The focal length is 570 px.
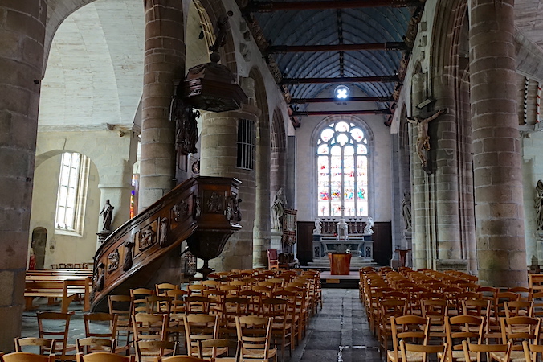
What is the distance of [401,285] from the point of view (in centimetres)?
755

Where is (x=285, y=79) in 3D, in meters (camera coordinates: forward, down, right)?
(22.78, -4.09, 0.57)

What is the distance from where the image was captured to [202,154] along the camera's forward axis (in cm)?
1440

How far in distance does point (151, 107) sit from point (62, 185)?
454 inches

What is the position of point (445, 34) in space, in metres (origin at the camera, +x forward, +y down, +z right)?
(13.42, -3.53, 4.21)

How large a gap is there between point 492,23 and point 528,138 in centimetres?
1243

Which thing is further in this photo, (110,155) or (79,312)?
(110,155)

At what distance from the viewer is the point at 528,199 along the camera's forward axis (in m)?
19.5

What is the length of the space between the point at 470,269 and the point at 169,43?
890 cm

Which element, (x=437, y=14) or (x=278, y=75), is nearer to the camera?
(x=437, y=14)

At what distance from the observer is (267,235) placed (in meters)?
19.6

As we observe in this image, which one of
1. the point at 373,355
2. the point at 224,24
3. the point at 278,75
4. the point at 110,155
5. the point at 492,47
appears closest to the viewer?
the point at 373,355

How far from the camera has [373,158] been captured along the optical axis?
3006cm

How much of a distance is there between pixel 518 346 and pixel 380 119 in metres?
26.4

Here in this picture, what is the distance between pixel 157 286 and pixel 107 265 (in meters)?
1.15

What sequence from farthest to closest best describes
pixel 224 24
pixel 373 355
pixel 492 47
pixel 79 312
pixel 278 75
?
pixel 278 75
pixel 224 24
pixel 79 312
pixel 492 47
pixel 373 355

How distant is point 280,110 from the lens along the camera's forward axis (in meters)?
24.3

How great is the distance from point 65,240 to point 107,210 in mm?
3079

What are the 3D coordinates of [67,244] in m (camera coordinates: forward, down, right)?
(19.46, 2.06, -6.70)

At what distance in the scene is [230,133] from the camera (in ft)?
46.3

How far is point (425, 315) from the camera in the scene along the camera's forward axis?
5.76 metres

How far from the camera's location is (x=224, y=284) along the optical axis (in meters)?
7.75
